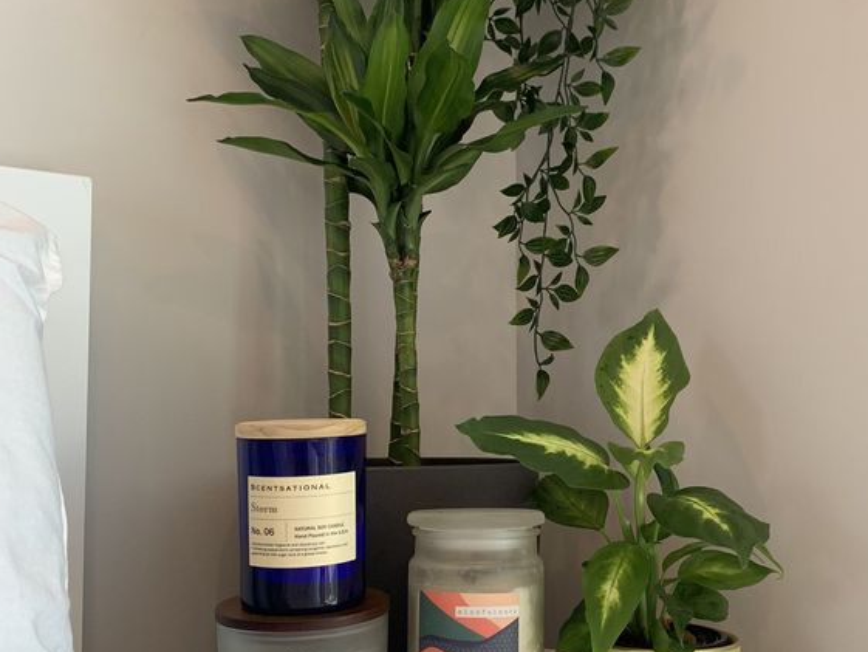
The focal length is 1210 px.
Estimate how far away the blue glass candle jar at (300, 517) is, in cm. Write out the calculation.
Endpoints: (298, 419), (298, 616)
Actual size ≈ 14.2 cm
Apparent size = 616 − 419 = 197 px
Distance from the camera = focal length × actual size ÷ apparent size = 1210 × 14.2 ÷ 197 = 87.2 cm
